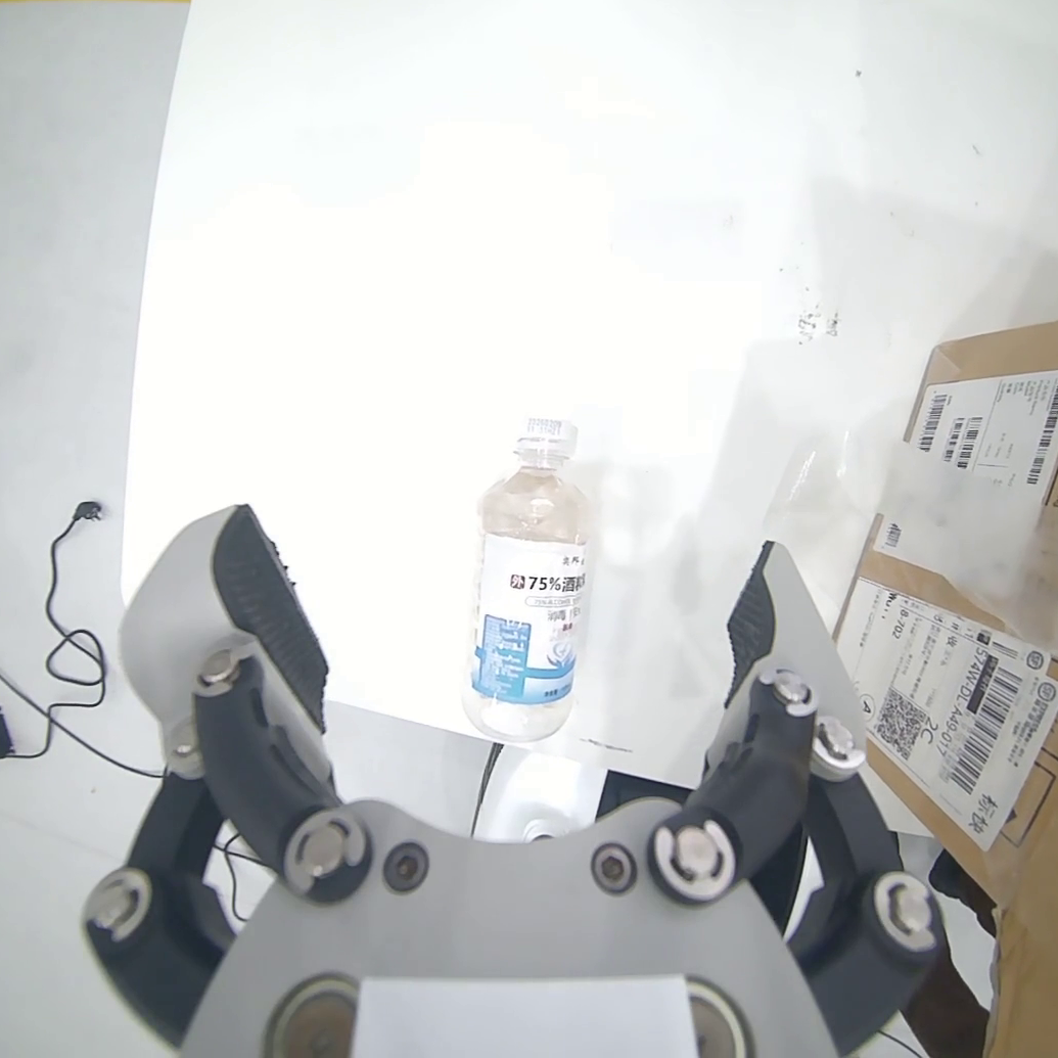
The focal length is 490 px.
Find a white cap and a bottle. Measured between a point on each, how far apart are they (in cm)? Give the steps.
White cap: at (544, 433), depth ≈ 26.0 cm
Bottle: at (530, 584), depth ≈ 25.5 cm
Offset in the image plane ≈ 7.9 cm
Depth offset = 26.0 - 25.5 = 0.5 cm
Total distance = sqrt(offset in the image plane^2 + depth offset^2) = sqrt(7.9^2 + 0.5^2) = 7.9 cm
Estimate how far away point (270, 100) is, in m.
0.28
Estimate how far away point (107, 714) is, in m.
1.07
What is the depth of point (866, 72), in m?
0.25
